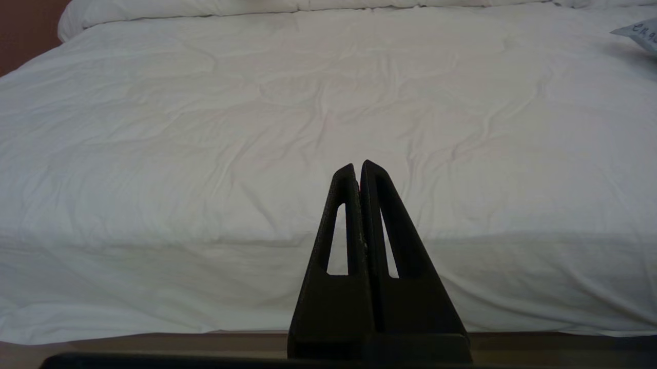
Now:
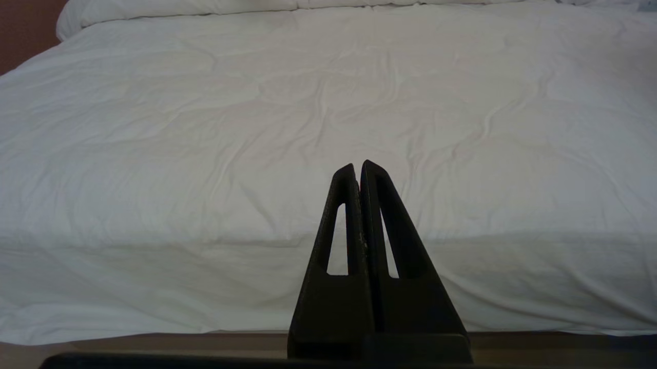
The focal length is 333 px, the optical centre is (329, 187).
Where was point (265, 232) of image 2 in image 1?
[266, 232]
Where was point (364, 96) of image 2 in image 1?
[364, 97]
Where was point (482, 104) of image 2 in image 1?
[481, 106]
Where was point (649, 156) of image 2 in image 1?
[647, 157]
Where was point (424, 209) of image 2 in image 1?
[424, 209]
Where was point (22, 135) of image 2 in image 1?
[24, 134]
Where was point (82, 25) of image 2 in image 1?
[83, 26]
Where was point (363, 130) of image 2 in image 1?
[363, 131]
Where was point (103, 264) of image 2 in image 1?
[104, 263]
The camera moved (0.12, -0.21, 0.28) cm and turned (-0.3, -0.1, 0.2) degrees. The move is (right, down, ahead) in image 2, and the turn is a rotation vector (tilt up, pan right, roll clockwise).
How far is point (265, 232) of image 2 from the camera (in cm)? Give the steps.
Same point in image 1: (266, 232)
Lens distortion: small
With the camera's turn undone = (266, 232) rotated by (0.3, 0.1, -0.2) degrees = (267, 230)
Shift in x = 267 - 265 = 2 px, too small to triangulate
Estimated depth: about 46.2 cm
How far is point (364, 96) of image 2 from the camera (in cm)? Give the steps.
Same point in image 1: (364, 97)
Lens distortion: small
With the camera's turn undone = (364, 97) rotated by (0.3, 0.1, -0.2) degrees = (364, 95)
Shift in y = 95 - 96 = -1 px, too small to triangulate
Estimated depth: about 68.4 cm
